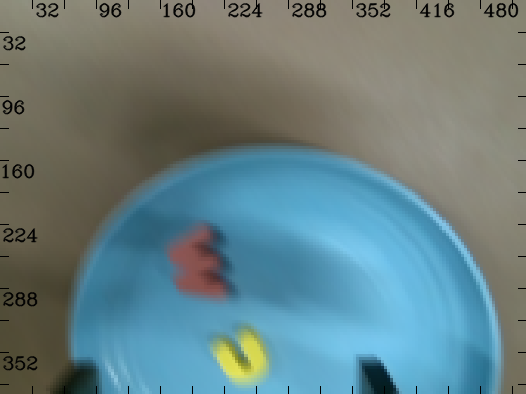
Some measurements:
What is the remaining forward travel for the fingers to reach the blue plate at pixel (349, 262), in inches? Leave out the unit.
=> 1.9
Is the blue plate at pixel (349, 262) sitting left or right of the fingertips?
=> right
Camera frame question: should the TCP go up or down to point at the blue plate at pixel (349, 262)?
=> up
